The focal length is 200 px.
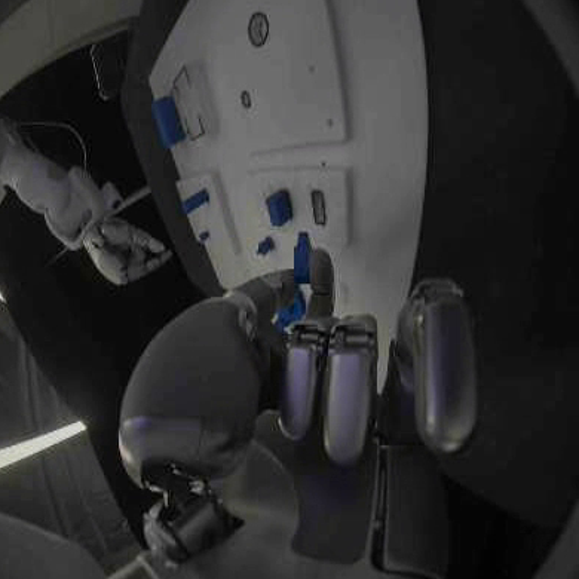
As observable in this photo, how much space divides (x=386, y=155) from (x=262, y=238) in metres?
0.16

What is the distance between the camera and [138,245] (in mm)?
316

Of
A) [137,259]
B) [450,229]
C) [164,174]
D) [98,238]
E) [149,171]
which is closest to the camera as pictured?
[450,229]

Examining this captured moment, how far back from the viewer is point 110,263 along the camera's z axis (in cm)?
28.1

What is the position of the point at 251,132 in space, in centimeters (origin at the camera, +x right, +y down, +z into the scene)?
(-3.2, -11.2, 16.0)

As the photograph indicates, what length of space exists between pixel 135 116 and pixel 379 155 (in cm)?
55.8

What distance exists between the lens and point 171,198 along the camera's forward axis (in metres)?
0.41

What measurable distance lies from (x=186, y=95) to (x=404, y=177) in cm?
22.7

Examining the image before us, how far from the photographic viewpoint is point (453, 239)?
11.0cm

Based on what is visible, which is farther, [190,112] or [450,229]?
[190,112]

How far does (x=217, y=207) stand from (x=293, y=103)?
164 mm

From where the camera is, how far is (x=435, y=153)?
9.4 cm

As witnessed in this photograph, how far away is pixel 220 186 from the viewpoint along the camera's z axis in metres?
0.24

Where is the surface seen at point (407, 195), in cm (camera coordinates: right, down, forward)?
(7.7, -4.9, 11.5)

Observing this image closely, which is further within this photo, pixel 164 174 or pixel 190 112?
pixel 164 174

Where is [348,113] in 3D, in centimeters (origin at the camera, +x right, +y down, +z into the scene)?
(3.9, -9.1, 11.1)

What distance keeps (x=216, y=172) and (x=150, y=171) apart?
360mm

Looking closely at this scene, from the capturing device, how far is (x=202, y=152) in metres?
0.23

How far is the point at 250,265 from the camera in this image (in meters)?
0.29

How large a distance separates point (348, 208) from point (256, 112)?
10.0cm

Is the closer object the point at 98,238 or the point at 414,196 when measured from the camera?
the point at 414,196

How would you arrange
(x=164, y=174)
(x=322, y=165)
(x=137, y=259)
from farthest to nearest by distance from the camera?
(x=164, y=174) > (x=137, y=259) > (x=322, y=165)

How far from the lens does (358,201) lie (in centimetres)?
14.0
